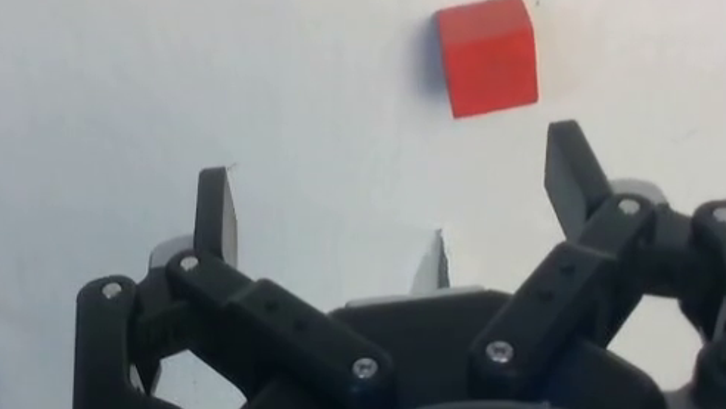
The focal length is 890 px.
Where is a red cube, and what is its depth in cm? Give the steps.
Location: (489, 53)
Opposite edges: (478, 1), (500, 108)
Size in the image = √((500 - 478)² + (108 - 1)²) = 109 px
Actual size ≈ 6.6 cm
Distance = focal length · actual size / size in the image = 890 · 6.6 / 109 = 53.9 cm
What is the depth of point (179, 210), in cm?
64.3
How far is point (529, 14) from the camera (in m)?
0.543
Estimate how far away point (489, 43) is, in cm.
50.5
